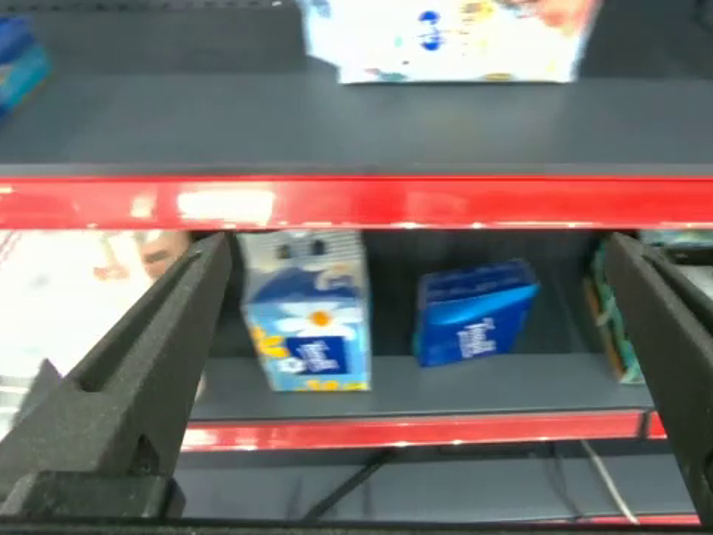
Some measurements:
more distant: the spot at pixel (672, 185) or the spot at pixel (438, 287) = the spot at pixel (438, 287)
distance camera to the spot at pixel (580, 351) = 28.5in
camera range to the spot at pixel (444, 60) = 16.3in
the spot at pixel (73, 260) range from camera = 22.9in
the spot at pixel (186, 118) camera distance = 16.2in
